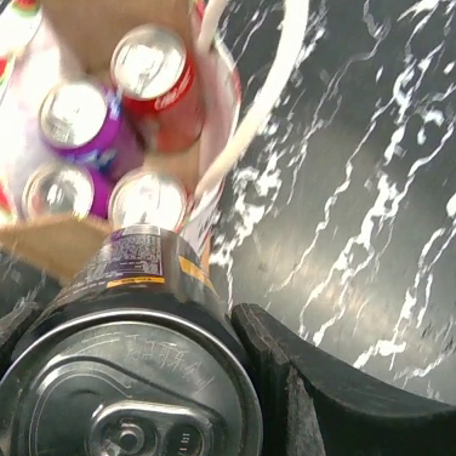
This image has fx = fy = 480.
Any idea how wide the can near (153, 64) is?
[A] 5.9 cm
[B] 2.8 cm
[C] 1.3 cm
Answer: A
Any idea how far the can near (153, 64) is from the bag near (83, 11)?
[A] 3.1 cm
[B] 6.8 cm
Answer: B
